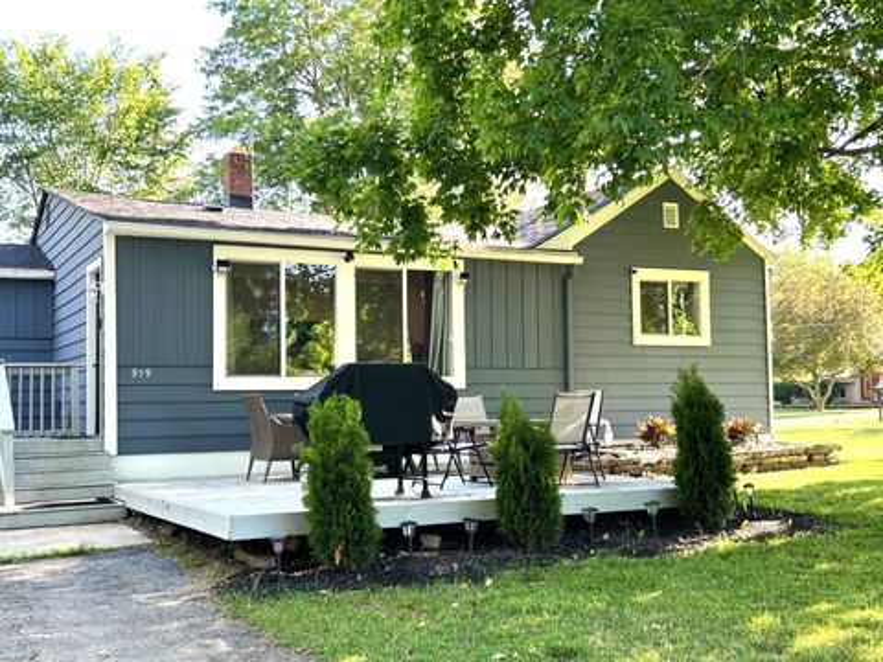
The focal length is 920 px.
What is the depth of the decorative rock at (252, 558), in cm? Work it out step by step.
Opposite edges: (233, 555), (275, 563)
Physical size: about 29.2 cm
Size in pixels = sqrt((275 - 233)^2 + (563 - 555)^2) = 43 px
Distance = focal length * physical size / size in pixels = 920 * 29.2 / 43 = 624.7 cm
